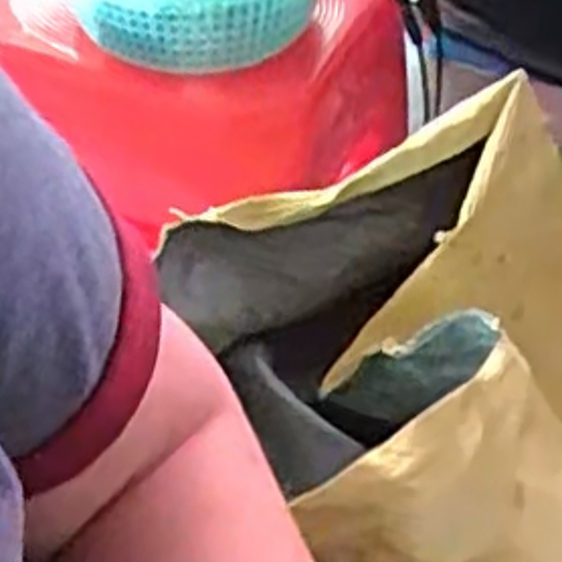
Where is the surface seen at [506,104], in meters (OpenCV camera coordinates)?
(0.134, -0.105, 0.697)

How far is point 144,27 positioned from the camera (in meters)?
0.863

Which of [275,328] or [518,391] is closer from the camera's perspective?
[518,391]

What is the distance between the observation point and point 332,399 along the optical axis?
2.309 ft

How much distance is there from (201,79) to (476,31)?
33.3 centimetres

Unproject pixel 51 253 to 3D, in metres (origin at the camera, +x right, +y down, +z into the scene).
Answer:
(-0.055, -0.006, 0.278)

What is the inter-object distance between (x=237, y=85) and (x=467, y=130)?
256 millimetres

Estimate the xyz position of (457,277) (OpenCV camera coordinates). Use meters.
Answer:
(0.108, -0.002, 0.713)

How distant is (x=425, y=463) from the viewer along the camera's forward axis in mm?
561

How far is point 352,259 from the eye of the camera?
0.739 metres

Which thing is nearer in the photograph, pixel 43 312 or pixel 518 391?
pixel 43 312

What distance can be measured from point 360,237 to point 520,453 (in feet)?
0.662

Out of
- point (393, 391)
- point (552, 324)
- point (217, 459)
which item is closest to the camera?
point (217, 459)

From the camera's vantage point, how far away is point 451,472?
0.569 meters

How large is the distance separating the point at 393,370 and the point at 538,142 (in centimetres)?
17.4

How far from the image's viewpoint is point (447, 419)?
0.566m

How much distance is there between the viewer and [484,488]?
0.579m

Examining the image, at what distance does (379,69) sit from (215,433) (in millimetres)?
717

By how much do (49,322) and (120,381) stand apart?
0.028m

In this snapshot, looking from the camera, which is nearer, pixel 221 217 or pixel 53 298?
pixel 53 298

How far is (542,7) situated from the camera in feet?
3.483

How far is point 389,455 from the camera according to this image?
548 mm

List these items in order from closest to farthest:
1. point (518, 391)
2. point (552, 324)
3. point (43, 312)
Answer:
point (43, 312), point (518, 391), point (552, 324)
